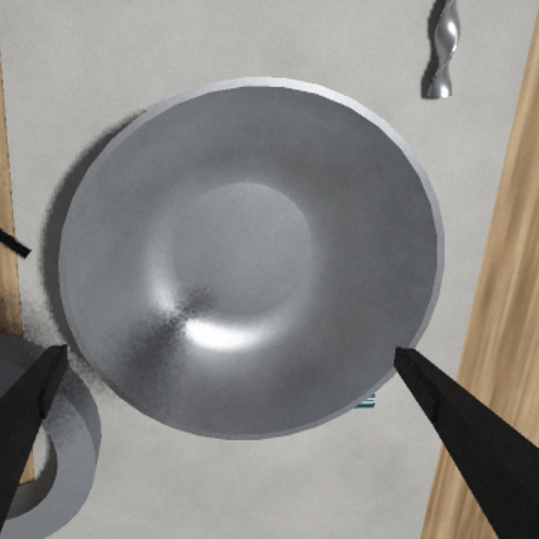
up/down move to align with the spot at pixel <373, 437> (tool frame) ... Down by 0.116 m.
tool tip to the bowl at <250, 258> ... 0.116 m.
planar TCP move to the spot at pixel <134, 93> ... Left by 0.035 m / up by 0.059 m.
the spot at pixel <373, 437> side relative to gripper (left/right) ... Right.
